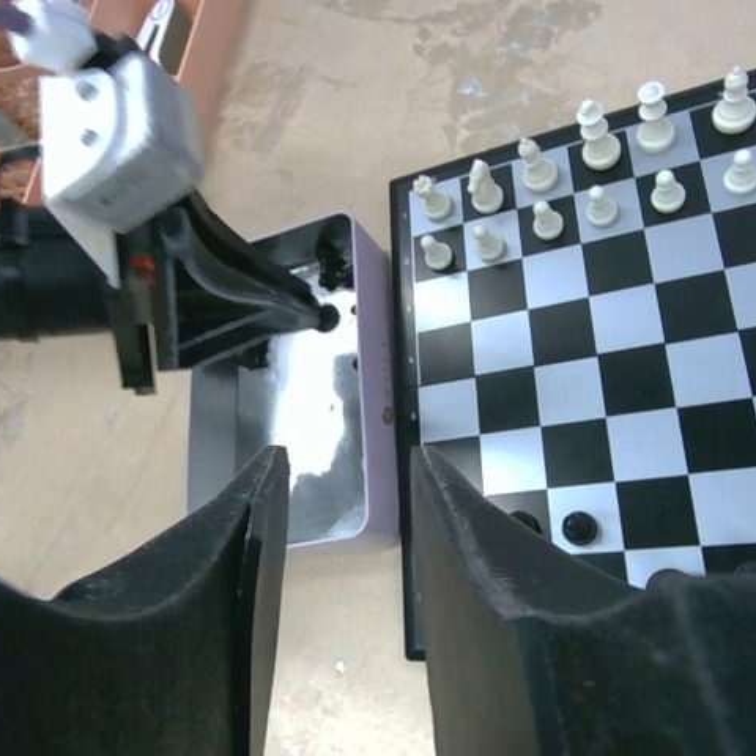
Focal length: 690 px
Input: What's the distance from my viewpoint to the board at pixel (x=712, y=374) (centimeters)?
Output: 31.3
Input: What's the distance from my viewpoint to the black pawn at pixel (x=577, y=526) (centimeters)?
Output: 31.5
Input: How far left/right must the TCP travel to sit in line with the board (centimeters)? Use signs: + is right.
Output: +16.6
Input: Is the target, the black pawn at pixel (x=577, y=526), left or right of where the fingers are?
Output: right
